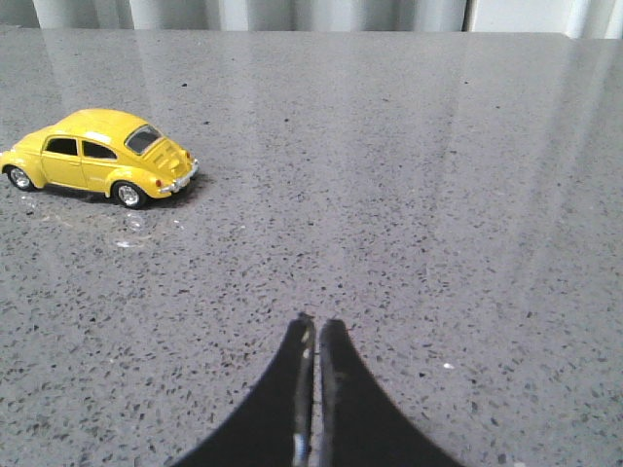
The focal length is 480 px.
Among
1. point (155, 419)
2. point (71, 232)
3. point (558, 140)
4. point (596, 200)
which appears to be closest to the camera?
point (155, 419)

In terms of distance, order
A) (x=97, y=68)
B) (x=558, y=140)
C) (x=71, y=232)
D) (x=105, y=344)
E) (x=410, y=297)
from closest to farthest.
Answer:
(x=105, y=344) < (x=410, y=297) < (x=71, y=232) < (x=558, y=140) < (x=97, y=68)

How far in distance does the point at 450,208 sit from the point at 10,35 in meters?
0.58

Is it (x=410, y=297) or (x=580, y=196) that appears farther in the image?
(x=580, y=196)

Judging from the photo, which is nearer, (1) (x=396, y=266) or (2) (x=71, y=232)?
(1) (x=396, y=266)

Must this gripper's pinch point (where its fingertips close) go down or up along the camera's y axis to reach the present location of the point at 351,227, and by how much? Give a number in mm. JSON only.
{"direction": "up", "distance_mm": 30}

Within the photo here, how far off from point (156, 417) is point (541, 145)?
289 millimetres

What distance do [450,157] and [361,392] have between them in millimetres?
253

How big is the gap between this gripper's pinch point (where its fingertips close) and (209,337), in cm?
7.9

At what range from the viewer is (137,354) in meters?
0.18

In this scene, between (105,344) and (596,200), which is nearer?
(105,344)

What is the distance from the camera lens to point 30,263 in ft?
0.72

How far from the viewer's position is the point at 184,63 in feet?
1.58

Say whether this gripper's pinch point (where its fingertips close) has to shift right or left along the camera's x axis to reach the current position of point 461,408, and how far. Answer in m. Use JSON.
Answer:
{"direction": "right", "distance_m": 0.048}

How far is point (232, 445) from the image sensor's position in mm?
66

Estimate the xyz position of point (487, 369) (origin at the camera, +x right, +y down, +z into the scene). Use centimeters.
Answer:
(6.1, 5.2, 17.1)

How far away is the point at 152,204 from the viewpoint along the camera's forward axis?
0.26m

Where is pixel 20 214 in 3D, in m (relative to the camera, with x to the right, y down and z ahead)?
(-0.156, -0.005, 0.255)

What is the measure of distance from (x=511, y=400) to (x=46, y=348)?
0.549 ft

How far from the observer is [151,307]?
19.7cm

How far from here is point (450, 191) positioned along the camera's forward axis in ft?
0.90

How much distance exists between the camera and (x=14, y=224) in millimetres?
248

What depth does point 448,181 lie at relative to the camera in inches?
11.17

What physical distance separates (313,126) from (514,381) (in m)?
0.23

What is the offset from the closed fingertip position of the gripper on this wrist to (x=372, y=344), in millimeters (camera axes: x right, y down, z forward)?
(21, 14, 63)

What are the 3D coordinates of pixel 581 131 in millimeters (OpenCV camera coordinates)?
(190, -65, 343)

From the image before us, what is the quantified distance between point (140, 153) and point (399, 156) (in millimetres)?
159
